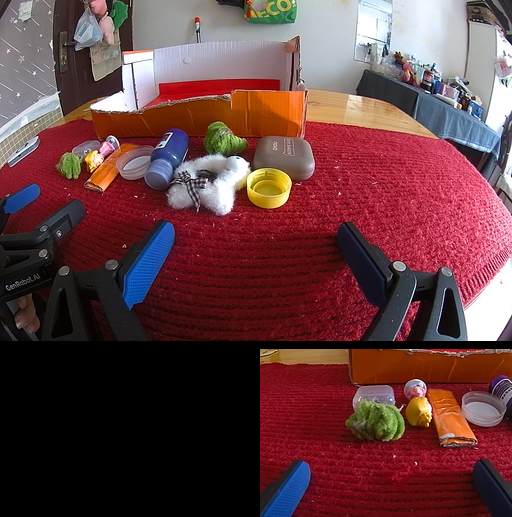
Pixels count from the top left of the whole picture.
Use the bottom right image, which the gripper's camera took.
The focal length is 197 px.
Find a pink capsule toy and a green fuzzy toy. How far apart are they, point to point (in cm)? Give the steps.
Pink capsule toy: pixel (415, 389), depth ~ 16.6 cm
Green fuzzy toy: pixel (375, 421), depth ~ 12.4 cm
Difference across the image ~ 3.9 cm
Depth difference = 16.6 - 12.4 = 4.2 cm
Total distance = sqrt(difference across the image**2 + depth difference**2) = sqrt(3.9**2 + 4.2**2) = 5.7 cm
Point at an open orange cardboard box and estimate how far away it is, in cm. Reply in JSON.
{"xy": [451, 370], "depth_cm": 19.7}
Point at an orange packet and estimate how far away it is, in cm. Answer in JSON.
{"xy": [451, 418], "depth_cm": 14.6}
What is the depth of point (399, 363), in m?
0.188
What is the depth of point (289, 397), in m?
0.185
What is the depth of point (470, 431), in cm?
13.4
